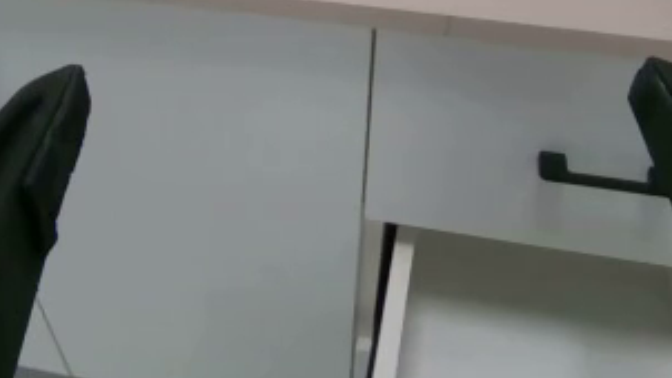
Quick one: depth of the spot at [236, 127]? Measure in centimeters.
Answer:
roughly 60.8 cm
Which is the far one, the spot at [610, 225] or the spot at [593, 85]?
Answer:
the spot at [610, 225]
For this image, determine the depth of the spot at [245, 343]. Measure in centimeters.
Answer:
roughly 84.7 cm
Of the two, the spot at [368, 10] and the spot at [477, 332], which one is farther back?
Answer:
the spot at [477, 332]
Depth to the spot at [437, 32], please. Measure in centimeters.
Answer:
roughly 49.0 cm
What distance is there between the spot at [477, 332] and the spot at [610, 225]? Measure in centimeters.
Answer:
roughly 22.3 cm
